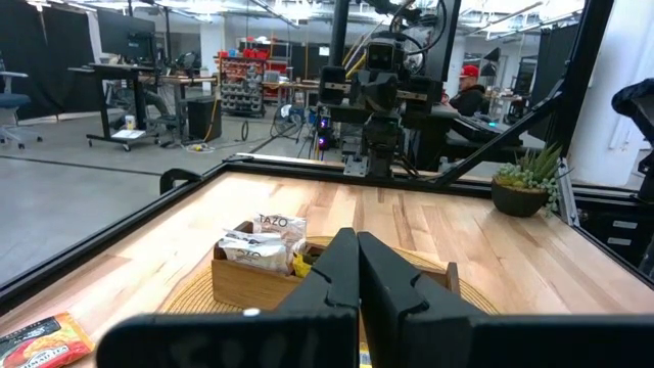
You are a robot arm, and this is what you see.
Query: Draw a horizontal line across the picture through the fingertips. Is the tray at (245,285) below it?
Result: Yes.
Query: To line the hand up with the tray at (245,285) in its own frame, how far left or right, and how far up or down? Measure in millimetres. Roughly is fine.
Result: You'd move 113 millimeters to the left and 195 millimeters down.
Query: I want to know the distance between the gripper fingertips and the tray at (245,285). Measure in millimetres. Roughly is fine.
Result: Estimated at 330 millimeters.
